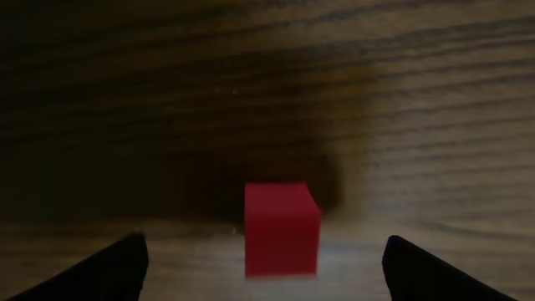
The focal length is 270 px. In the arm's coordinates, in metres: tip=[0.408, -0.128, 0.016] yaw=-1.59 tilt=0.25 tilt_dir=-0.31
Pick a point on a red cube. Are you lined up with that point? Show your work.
Red cube: at (281, 227)
Spot straight below the gripper: (263, 251)
Gap right in the picture ≈ 0.006 m
Gap up in the picture ≈ 0.011 m
Picture right, in the arm's axes = (cos(yaw), sin(yaw)) = (cos(-1.59), sin(-1.59)) = (-0.019, -1.000)
Picture up, in the arm's axes = (-sin(yaw), cos(yaw)) = (1.000, -0.019)
Move = gap right × picture right + gap up × picture up = 0.006 × (-0.019, -1.000) + 0.011 × (1.000, -0.019) = (0.011, -0.006) m
New position = tip + move = (0.408, -0.128) + (0.011, -0.006) = (0.419, -0.134) m
Distance to move = √(0.011² + (-0.006)²) = 0.013 m
Lined up (within 0.02 m)? 0.013 < 0.02, so yes
